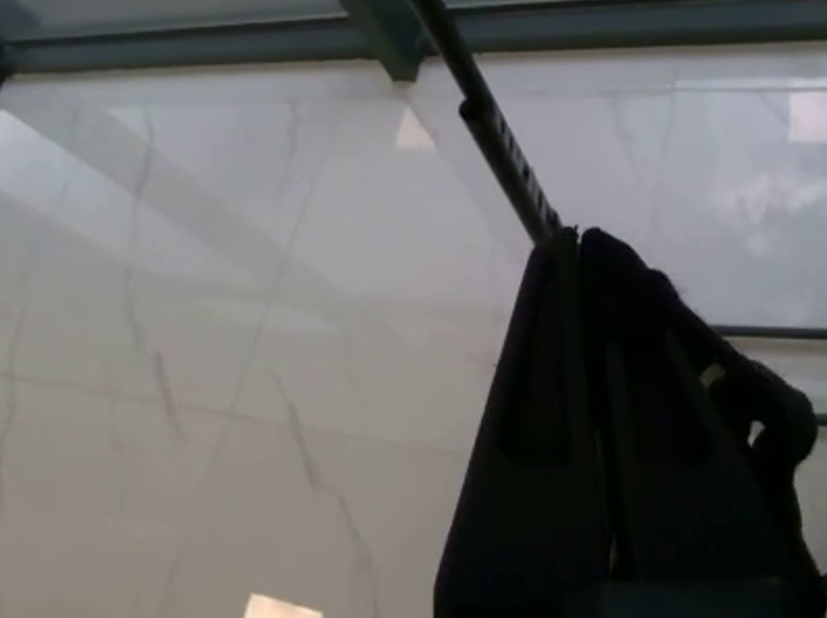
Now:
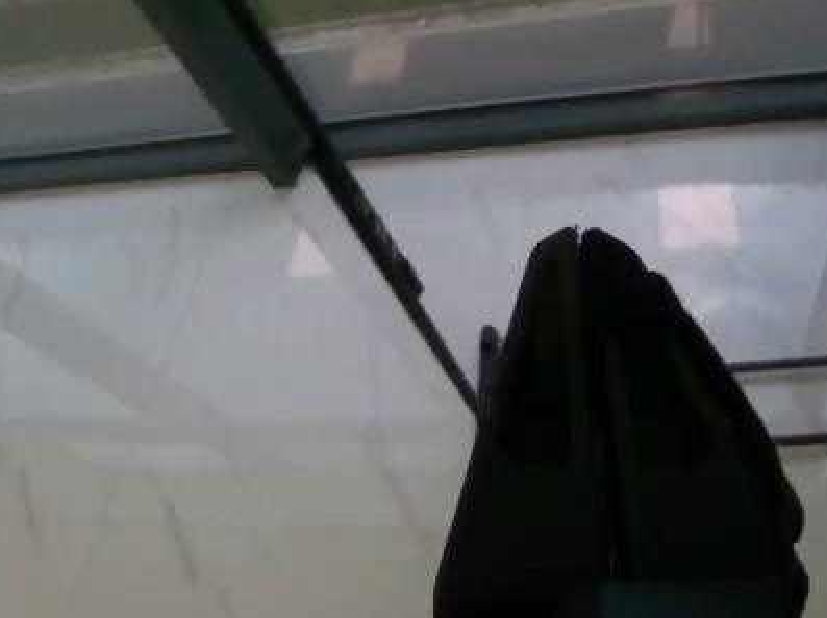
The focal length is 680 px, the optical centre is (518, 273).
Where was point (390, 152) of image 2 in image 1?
[519, 47]
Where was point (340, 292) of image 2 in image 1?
[460, 202]
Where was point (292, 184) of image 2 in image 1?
[412, 78]
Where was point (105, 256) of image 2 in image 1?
[226, 143]
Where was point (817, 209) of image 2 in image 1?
out of view
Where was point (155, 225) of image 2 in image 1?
[273, 113]
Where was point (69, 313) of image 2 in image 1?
[194, 200]
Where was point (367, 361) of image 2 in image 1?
[486, 280]
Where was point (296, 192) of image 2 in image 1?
[416, 87]
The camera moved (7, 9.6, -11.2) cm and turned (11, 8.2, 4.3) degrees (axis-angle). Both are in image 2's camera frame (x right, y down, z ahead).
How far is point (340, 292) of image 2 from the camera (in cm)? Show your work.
In image 1: (460, 202)
Lens distortion: small
Without the rotation = (460, 202) rotated by (-11, -8.2, -4.3) degrees = (360, 341)
Parallax in y = 341 - 292 = 49 px
Pixels from centre = 341 - 273 = 68 px
Depth = (focal length * move down - pixels from centre * move ahead) / parallax = (680 * 9.6 - 68 * (-11.2)) / 49 = (6528 - (-761.6)) / 49 = 7289.6 / 49 = 148.8 cm
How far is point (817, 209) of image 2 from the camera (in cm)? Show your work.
In image 1: out of view, so can't triangulate
Estimated depth: about 138.2 cm
